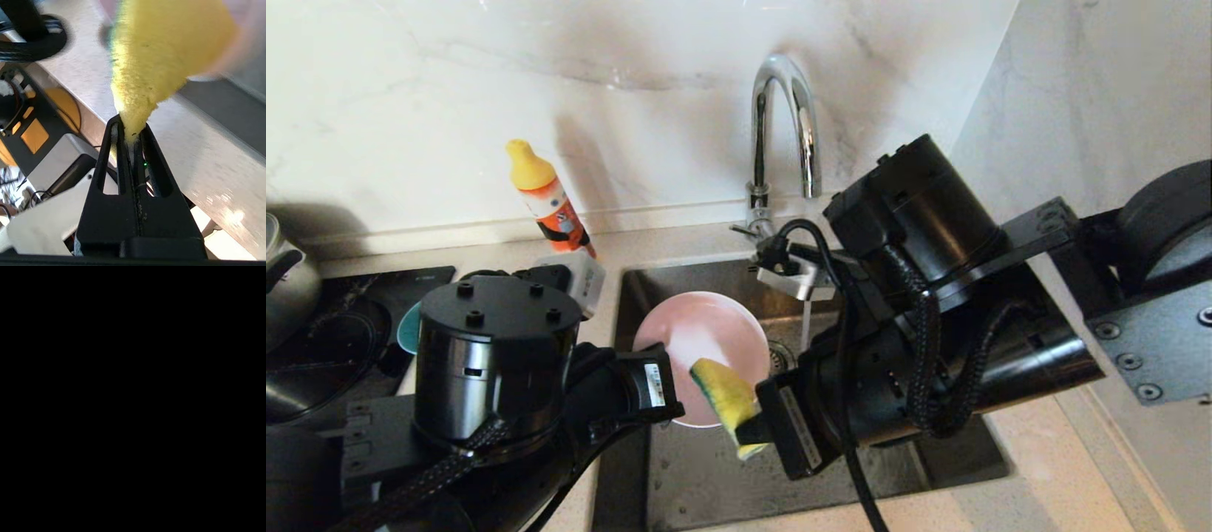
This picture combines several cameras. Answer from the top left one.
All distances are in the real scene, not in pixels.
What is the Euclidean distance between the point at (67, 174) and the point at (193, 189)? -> It comes to 231 mm.
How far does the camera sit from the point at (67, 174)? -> The depth is 435 mm.
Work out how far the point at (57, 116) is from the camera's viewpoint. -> 452 mm or so.
